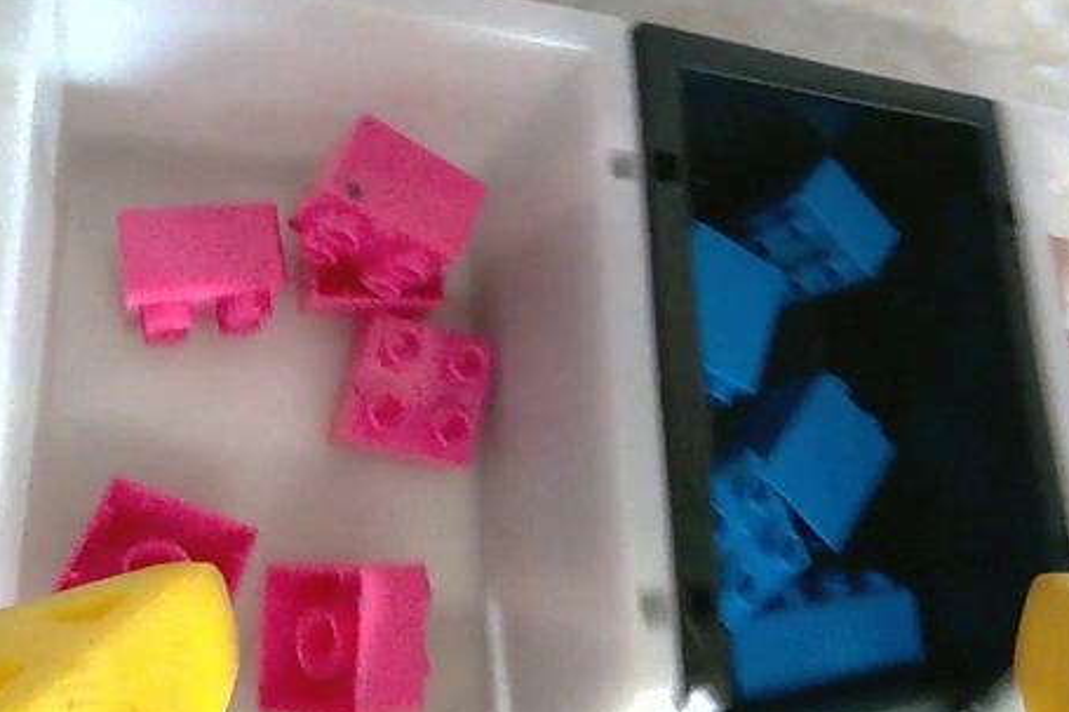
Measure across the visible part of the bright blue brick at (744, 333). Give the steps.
Physical span ≈ 4.2 cm
Edges: (736, 244), (751, 393)
Span in the image = √((751 - 736)² + (393 - 244)²) = 150 px
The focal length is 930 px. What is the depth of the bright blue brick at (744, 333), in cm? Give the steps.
Distance = focal length × physical span / span in the image = 930 × 4.2 / 150 = 26.0 cm
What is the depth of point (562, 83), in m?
0.208
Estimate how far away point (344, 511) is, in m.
0.225
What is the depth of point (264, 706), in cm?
19.4
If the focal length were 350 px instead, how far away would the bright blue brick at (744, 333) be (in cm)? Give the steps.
Distance = focal length × physical span / span in the image = 350 × 4.2 / 150 = 9.8 cm
